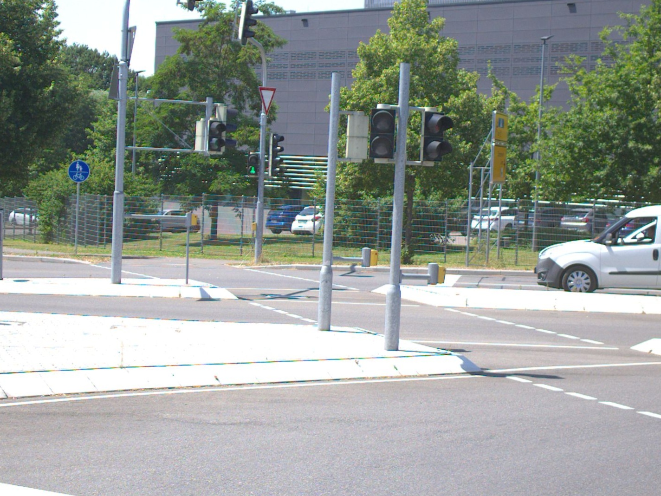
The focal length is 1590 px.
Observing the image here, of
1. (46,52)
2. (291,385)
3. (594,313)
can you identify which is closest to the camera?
(291,385)

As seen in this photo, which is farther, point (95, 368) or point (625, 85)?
point (625, 85)

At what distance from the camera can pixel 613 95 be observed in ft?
166

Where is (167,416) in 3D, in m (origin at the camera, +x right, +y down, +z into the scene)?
(-1.25, 1.29, 12.23)

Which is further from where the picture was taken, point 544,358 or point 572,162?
point 572,162

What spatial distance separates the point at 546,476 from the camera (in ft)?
33.0

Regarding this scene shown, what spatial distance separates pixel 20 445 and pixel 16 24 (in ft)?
140

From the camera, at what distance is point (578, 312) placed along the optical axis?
26721 millimetres

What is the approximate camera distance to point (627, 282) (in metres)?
30.6

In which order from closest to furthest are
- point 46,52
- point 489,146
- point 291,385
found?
1. point 291,385
2. point 489,146
3. point 46,52

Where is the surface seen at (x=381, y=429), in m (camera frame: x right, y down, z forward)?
(0.39, 1.37, 12.06)

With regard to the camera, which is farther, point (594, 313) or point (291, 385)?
point (594, 313)

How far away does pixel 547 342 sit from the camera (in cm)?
2133

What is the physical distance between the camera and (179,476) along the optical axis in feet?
30.8

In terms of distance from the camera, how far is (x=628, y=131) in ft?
160

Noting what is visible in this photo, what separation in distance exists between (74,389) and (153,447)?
2.86 meters

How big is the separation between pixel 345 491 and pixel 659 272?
22121 millimetres

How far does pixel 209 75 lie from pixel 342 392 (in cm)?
4852

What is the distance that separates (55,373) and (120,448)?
3227mm

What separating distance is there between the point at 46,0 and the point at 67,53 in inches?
116

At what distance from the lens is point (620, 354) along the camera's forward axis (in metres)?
20.2

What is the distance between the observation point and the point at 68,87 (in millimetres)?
50930

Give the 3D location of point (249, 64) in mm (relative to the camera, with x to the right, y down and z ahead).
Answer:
(-3153, -7034, 61516)
